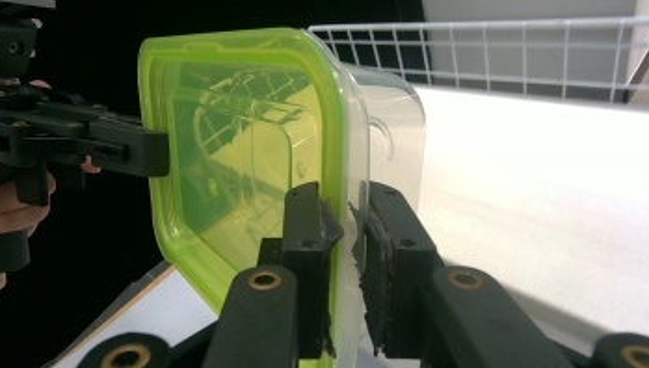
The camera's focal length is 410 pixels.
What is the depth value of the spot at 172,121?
Looks like 8.9 inches.

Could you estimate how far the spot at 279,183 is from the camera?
Around 7.1 inches.

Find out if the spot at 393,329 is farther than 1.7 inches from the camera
yes

